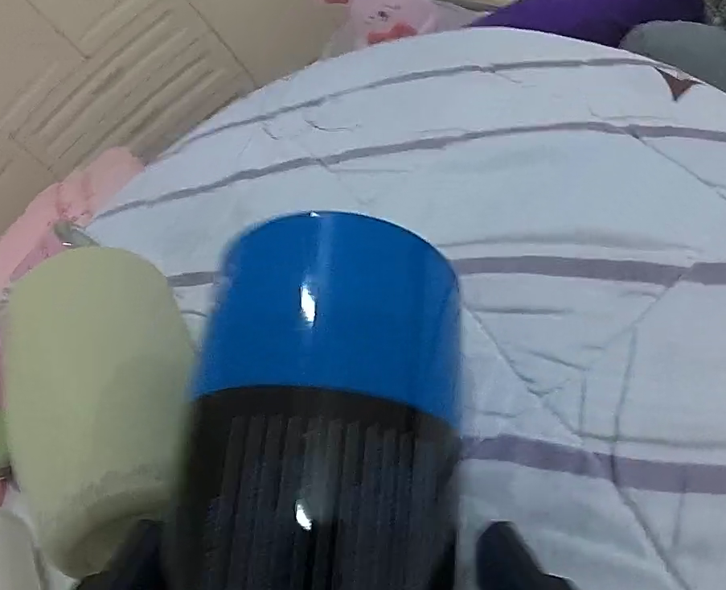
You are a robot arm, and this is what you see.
[INFO] measured depth of the spot at pixel (715, 588): 74 mm
[INFO] the spot at pixel (625, 329) depth estimate: 123 mm
[INFO] the spot at pixel (682, 335) camera depth: 114 mm
[INFO] the spot at pixel (170, 407) camera range: 133 mm
[INFO] the spot at pixel (577, 246) depth value: 145 mm
[INFO] depth difference (the spot at pixel (34, 213) farther than the spot at pixel (674, 203)): 1012 mm
